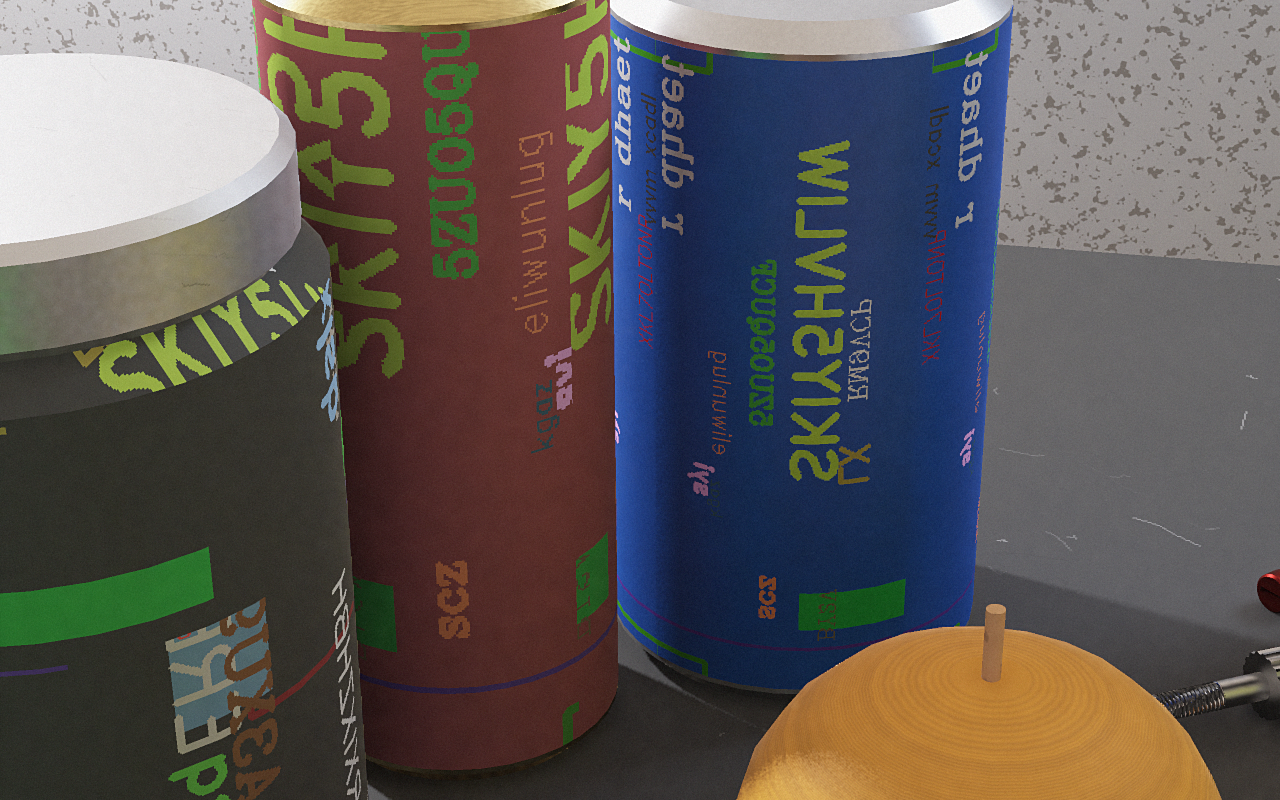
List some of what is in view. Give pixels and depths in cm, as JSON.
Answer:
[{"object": "bolt", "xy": [1233, 690], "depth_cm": 38.8}]

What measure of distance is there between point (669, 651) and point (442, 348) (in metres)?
0.087

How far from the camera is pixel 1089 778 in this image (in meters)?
0.282

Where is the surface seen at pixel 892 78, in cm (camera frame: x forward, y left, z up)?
(34.7, -3.8, 4.9)

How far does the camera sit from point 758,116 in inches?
13.76

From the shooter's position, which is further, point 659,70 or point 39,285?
point 659,70

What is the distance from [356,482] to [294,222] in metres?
0.064

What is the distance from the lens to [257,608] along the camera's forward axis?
0.300 m

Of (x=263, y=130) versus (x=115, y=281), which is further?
(x=263, y=130)

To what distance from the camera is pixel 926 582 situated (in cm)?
39.4

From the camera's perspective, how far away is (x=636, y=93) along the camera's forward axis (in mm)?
362

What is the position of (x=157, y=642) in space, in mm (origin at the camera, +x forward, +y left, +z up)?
(291, 61, -31)

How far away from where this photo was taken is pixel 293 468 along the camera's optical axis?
0.300 m

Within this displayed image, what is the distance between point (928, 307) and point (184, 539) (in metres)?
0.135

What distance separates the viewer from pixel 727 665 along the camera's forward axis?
0.395 meters

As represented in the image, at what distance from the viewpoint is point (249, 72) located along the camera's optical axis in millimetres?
805

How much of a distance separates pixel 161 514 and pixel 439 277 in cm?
6.7

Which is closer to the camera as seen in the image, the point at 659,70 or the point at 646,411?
the point at 659,70
